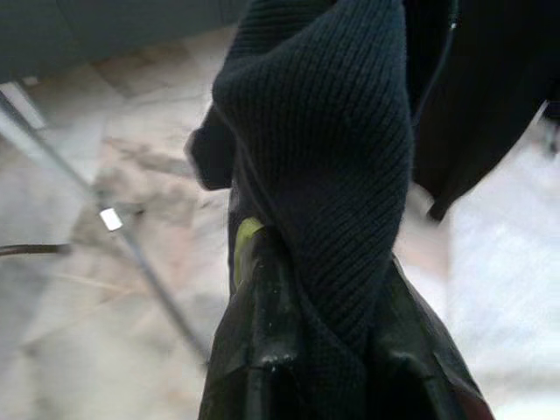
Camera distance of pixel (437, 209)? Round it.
around 82 cm
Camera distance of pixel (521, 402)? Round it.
around 67 cm
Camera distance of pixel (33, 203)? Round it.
around 91 cm
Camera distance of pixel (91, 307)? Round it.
around 79 cm
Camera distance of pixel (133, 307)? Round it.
around 78 cm
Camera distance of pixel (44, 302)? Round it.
around 79 cm
